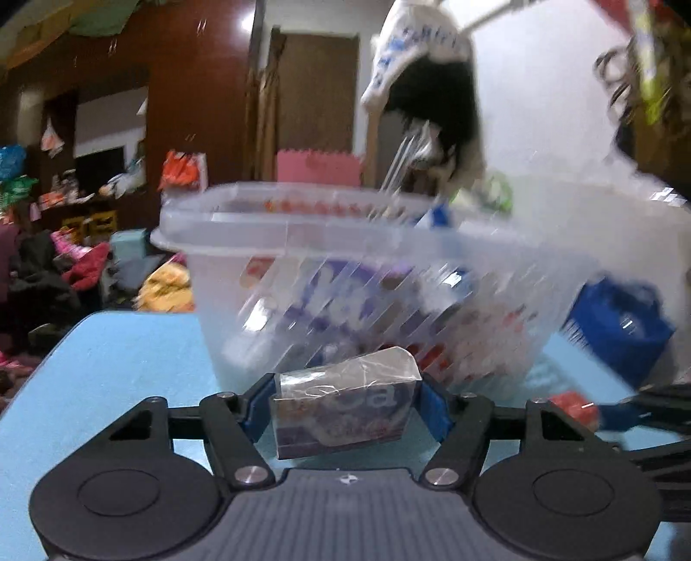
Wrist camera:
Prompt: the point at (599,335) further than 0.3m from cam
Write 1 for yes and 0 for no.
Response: 1

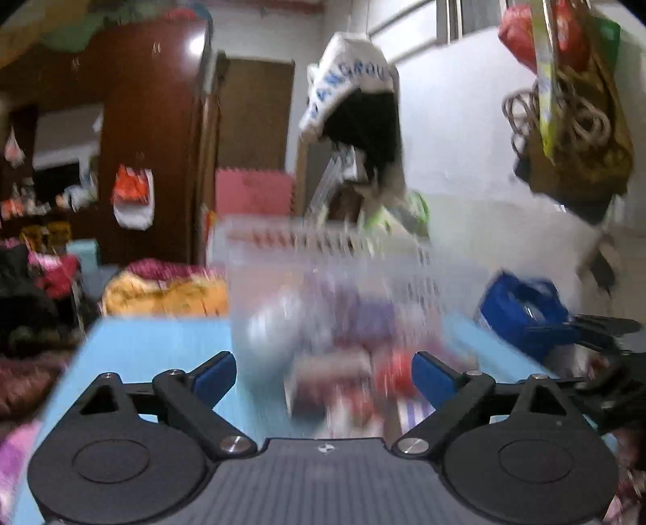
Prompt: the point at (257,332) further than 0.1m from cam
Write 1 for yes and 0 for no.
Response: 1

